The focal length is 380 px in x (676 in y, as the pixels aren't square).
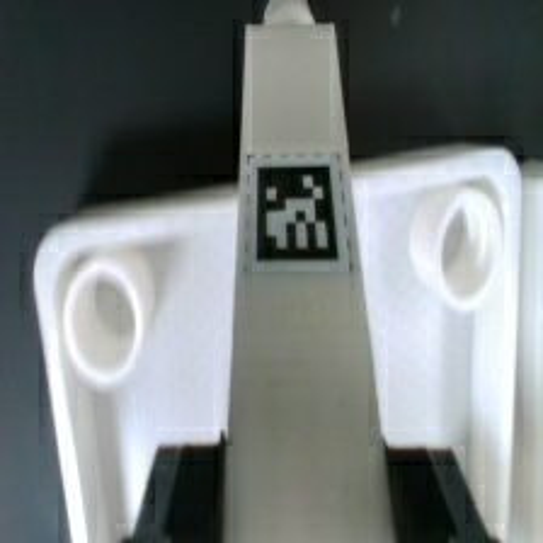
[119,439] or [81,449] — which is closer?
[81,449]

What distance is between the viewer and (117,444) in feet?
0.656

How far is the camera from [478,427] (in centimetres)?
21.2

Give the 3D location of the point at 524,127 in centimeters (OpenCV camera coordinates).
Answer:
(13.2, -4.2, 20.3)

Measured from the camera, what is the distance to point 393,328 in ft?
0.679

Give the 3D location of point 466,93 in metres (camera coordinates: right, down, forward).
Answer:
(0.098, -0.050, 0.197)

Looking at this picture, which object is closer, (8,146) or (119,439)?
(8,146)

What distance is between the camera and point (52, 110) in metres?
0.177

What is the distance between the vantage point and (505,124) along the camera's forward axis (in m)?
0.201

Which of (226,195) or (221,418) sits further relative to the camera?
(221,418)

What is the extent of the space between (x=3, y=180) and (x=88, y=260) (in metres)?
0.055

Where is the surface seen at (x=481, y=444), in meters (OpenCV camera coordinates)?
(0.113, 0.055, 0.211)

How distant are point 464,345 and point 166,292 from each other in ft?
0.529

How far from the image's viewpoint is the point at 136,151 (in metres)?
0.183

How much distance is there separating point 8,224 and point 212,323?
0.099 m

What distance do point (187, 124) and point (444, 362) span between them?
0.154m

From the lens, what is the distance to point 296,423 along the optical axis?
7.3 cm

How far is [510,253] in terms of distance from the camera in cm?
18.1

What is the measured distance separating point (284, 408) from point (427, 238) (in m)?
0.132

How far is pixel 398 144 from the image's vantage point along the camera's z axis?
0.644 ft

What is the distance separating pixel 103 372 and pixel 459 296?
0.539ft
